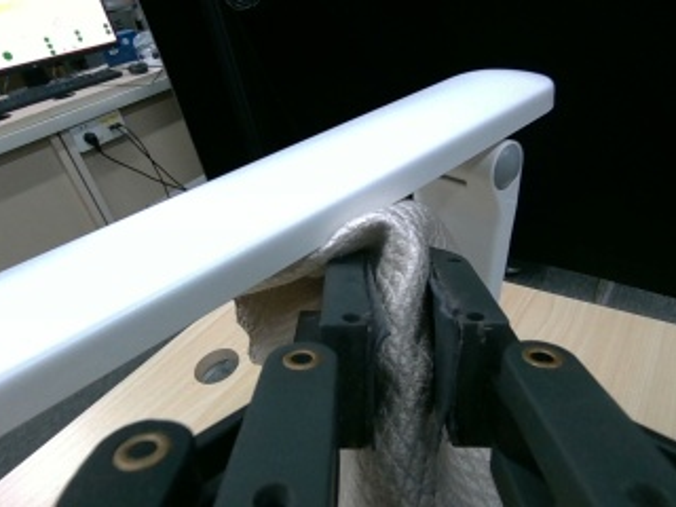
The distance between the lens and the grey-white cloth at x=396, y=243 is 3.7 in.
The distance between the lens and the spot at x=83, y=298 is 3.2 in.
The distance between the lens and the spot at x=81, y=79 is 62.8 in.
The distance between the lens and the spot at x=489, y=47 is 38.9 in.
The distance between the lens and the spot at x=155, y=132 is 63.4 in.
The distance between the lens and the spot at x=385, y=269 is 3.7 in.
